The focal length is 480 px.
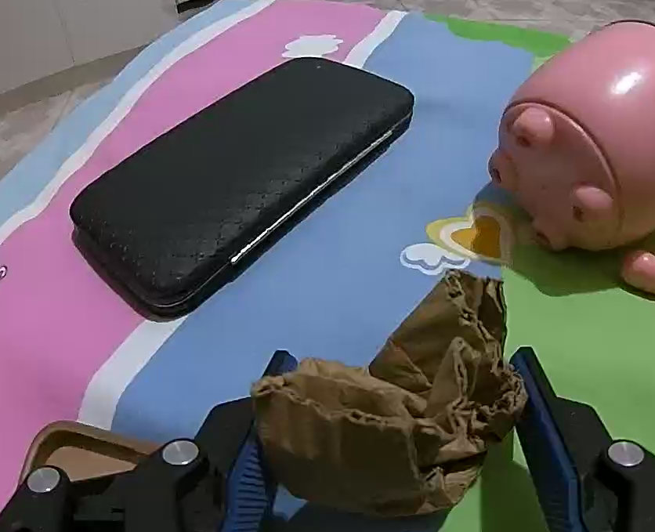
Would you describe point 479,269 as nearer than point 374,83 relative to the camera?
Yes

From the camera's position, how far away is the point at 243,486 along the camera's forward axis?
0.258ft

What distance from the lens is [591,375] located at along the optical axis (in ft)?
0.42

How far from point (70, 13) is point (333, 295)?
1558mm

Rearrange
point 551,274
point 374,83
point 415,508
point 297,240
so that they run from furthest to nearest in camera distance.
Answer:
point 374,83
point 297,240
point 551,274
point 415,508

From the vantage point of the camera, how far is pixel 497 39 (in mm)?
281

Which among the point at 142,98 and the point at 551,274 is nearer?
the point at 551,274

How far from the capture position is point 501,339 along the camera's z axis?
0.10m

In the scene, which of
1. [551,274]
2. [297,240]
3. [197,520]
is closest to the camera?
[197,520]

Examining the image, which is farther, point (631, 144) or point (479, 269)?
point (479, 269)

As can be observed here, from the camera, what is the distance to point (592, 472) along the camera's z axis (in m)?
0.07

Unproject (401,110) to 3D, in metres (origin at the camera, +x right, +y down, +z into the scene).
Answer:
(0.033, -0.071, 0.213)

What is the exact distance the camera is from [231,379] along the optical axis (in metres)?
0.14

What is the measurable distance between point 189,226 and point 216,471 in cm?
10.7

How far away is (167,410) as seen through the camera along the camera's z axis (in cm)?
13.3

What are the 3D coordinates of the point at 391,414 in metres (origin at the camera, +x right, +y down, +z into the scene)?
(0.011, 0.026, 0.082)

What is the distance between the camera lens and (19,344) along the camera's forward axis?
0.15 m

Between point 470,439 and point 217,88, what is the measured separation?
0.22 meters

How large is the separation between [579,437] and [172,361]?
11.6cm

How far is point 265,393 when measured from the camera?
0.279 ft

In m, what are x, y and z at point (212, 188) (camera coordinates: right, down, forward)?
(-0.044, -0.029, 0.181)

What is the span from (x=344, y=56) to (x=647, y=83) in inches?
7.53

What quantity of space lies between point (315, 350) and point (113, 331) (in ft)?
0.23
